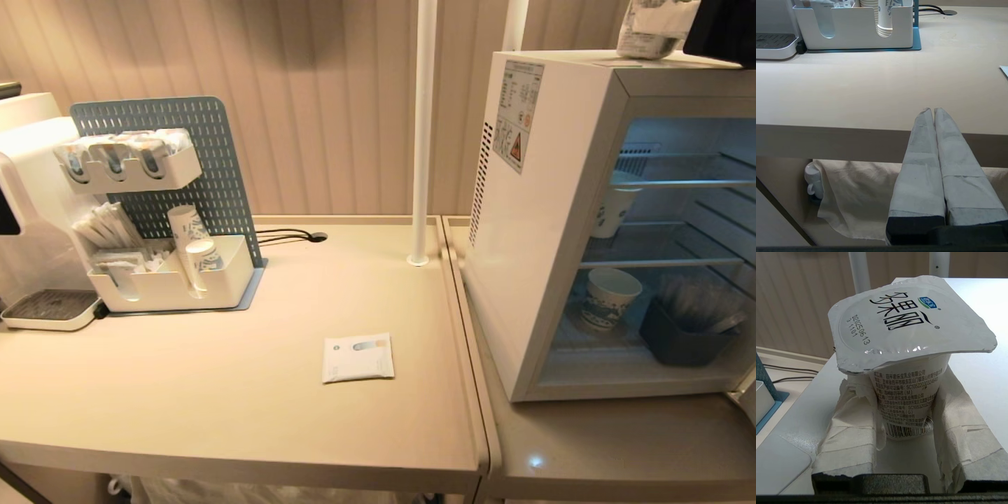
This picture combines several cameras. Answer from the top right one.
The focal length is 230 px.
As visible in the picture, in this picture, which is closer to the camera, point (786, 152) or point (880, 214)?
point (786, 152)

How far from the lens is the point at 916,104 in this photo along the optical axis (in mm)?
428

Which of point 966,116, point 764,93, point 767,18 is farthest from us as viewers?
point 767,18

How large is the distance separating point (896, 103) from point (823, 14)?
0.302 metres

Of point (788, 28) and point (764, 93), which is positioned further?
point (788, 28)

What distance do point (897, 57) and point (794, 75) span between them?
242mm

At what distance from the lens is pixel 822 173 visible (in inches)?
29.25

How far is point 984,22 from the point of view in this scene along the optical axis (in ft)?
2.328

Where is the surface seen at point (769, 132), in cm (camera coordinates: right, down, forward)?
(-20.2, 1.2, 44.4)

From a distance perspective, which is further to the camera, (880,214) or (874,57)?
(880,214)

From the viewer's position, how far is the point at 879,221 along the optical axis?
2.520ft

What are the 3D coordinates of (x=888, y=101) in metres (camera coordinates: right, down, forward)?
(0.013, -0.047, 0.443)

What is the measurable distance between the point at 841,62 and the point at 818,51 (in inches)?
3.51

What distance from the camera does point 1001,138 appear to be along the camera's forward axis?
35.8 centimetres

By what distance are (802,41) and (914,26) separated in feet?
1.058

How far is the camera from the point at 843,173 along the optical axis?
0.740 metres

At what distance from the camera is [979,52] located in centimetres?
56.0

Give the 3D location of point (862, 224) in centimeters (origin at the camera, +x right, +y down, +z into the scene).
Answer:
(-6.5, 33.0, 77.4)

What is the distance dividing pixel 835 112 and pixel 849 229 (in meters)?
0.499

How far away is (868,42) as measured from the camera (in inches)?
23.31

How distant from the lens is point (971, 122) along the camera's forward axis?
1.245 feet

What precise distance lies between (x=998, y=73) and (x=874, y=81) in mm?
277

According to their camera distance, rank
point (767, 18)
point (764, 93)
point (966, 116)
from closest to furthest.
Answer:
point (966, 116) → point (764, 93) → point (767, 18)
